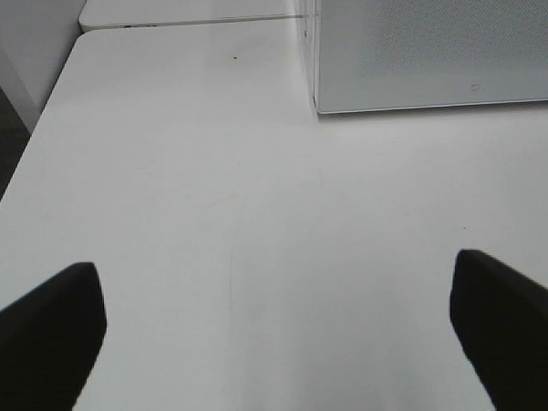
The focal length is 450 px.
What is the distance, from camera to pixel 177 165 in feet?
1.667

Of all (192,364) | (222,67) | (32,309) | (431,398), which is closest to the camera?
(32,309)

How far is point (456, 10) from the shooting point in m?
0.429

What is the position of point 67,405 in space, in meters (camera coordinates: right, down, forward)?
(-0.047, 0.045, 0.105)

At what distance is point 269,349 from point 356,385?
7.2 centimetres

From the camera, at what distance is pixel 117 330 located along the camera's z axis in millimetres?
387

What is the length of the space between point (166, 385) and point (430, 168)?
33.0cm

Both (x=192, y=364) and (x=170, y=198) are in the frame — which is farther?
(x=170, y=198)

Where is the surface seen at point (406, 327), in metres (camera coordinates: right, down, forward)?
(0.108, 0.099, 0.371)

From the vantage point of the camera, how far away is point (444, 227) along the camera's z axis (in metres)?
0.429

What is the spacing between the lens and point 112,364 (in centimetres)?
36.9

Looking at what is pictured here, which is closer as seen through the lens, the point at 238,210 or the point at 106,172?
the point at 238,210

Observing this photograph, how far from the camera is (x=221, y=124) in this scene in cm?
54.9

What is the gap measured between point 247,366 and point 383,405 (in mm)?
105

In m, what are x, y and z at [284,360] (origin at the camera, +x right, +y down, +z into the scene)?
(0.008, 0.122, 0.360)

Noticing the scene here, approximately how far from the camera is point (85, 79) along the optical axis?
62.9 centimetres

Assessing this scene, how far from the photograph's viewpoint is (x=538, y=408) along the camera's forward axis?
88mm

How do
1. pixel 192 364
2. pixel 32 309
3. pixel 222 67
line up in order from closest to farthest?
1. pixel 32 309
2. pixel 192 364
3. pixel 222 67

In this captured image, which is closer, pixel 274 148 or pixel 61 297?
pixel 61 297

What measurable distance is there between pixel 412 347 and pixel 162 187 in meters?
0.294

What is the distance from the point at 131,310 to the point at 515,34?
17.91 inches

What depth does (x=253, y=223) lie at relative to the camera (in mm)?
449

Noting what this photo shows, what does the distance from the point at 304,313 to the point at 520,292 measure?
11.80 inches
